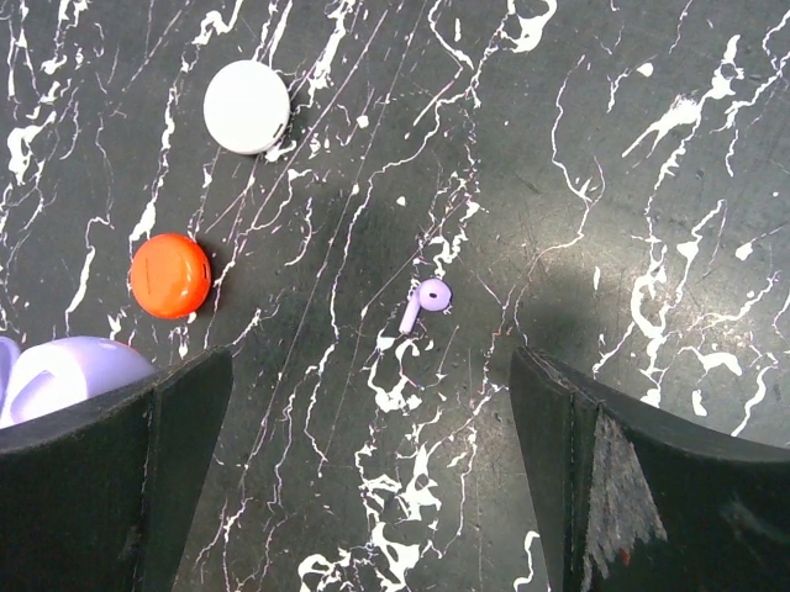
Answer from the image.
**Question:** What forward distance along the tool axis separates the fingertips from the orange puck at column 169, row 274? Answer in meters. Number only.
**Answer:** 0.105

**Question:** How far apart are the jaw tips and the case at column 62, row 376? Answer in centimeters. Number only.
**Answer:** 7.9

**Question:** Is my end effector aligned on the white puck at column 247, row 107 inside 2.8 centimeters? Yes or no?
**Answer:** No.

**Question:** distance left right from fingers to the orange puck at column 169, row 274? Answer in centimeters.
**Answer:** 11.8 left

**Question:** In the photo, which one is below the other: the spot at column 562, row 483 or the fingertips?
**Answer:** The spot at column 562, row 483.

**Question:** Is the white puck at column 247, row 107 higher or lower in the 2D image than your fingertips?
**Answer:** Higher.

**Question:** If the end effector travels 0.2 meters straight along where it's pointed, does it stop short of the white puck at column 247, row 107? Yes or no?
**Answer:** No.

